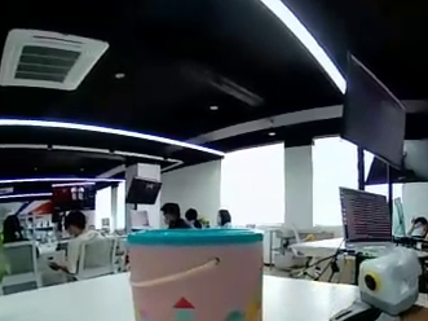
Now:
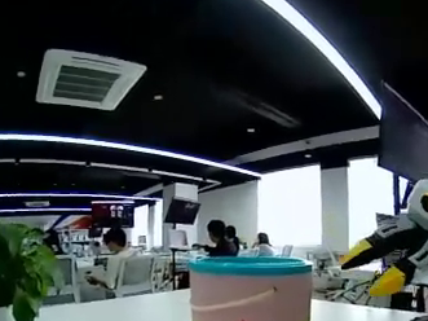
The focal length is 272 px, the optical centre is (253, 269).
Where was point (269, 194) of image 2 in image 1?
[232, 173]
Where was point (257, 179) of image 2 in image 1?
[220, 157]
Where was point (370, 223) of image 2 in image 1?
[334, 199]
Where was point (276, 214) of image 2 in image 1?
[238, 192]
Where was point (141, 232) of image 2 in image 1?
[104, 214]
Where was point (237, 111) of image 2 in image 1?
[199, 89]
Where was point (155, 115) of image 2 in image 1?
[117, 95]
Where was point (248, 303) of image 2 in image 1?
[188, 277]
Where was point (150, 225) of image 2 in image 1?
[113, 208]
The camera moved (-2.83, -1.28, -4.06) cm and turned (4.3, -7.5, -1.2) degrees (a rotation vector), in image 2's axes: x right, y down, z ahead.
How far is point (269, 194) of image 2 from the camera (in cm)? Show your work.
Same point in image 1: (232, 173)
Lens distortion: too large to triangulate
Depth by eye: about 583.4 cm
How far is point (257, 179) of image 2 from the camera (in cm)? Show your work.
Same point in image 1: (220, 157)
Lens distortion: too large to triangulate
Depth by eye: about 593.0 cm
